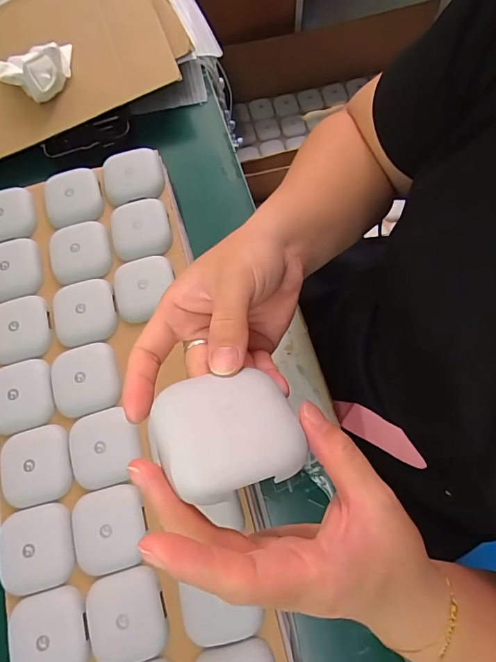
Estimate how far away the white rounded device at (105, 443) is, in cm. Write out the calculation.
Endpoints: (105, 410), (105, 487)
Real span ~ 7.1 cm
Span in pixels = 487 - 410 = 77 px
Focal length ~ 400 px
Depth = focal length * real span / span in pixels = 400 * 7.1 / 77 = 36.9 cm
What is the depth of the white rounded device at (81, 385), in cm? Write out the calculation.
Endpoints: (52, 390), (118, 372)
Real span ~ 6.6 cm
Span in pixels = sqrt((118 - 52)**2 + (390 - 372)**2) = 68 px
Depth = focal length * real span / span in pixels = 400 * 6.6 / 68 = 38.8 cm
